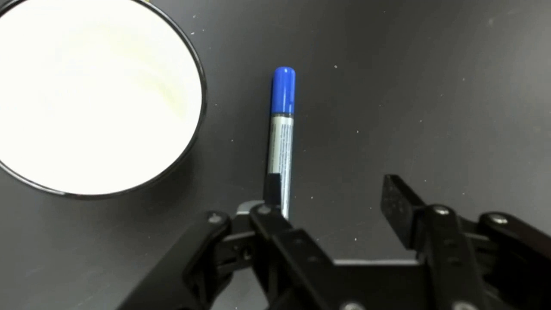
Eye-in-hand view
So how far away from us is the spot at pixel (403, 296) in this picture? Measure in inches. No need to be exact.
3
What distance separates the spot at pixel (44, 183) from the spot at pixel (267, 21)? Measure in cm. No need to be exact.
20
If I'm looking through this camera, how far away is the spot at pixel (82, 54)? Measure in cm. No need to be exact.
15
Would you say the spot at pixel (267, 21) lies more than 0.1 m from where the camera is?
Yep.
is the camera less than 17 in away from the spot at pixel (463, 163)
Yep.
